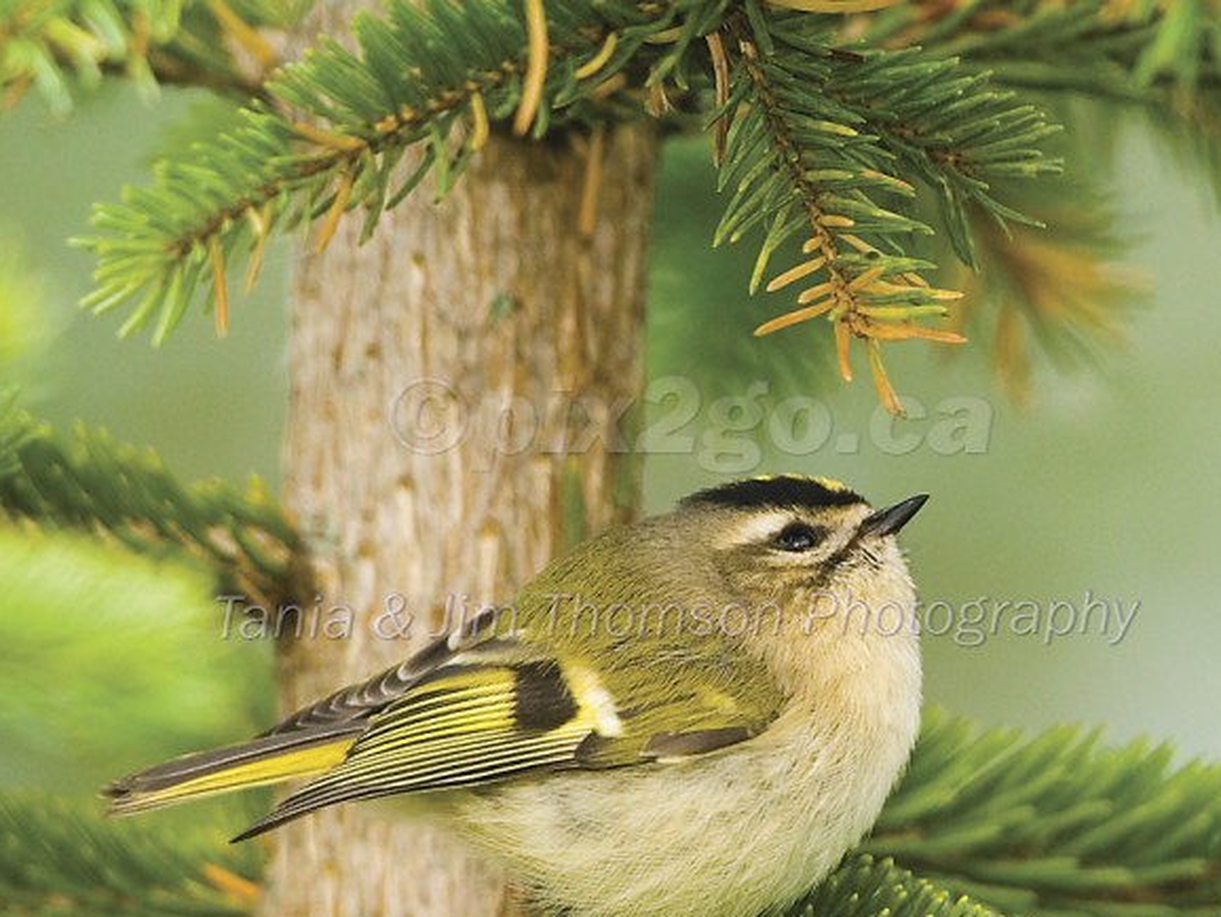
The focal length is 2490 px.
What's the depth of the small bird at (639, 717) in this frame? Depth: 10.1 inches.
